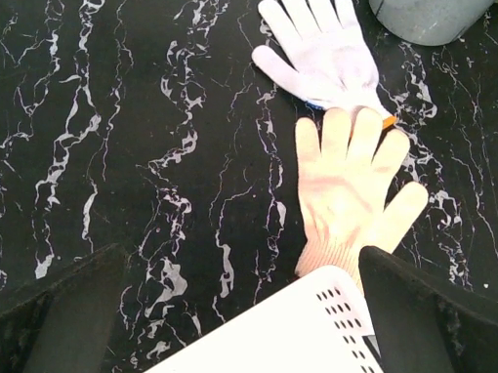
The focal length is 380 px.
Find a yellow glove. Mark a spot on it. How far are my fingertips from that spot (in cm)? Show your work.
Where the fingertips would meet: pixel (241, 253), depth: about 14.9 cm
Yellow glove: pixel (343, 182), depth: about 41.0 cm
Forward = object depth - fingertip depth = 41.0 - 14.9 = 26.1 cm
Right of the fingertips: about 10.8 cm
Down from the fingertips: about -4.4 cm
Total distance = sqrt(forward^2 + right^2 + down^2) = sqrt(26.1^2 + 10.8^2 + (-4.4)^2) = 28.6 cm
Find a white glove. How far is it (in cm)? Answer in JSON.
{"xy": [336, 74], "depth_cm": 45.2}
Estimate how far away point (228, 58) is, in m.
0.458
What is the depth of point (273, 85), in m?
0.451
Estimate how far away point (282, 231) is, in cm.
39.7
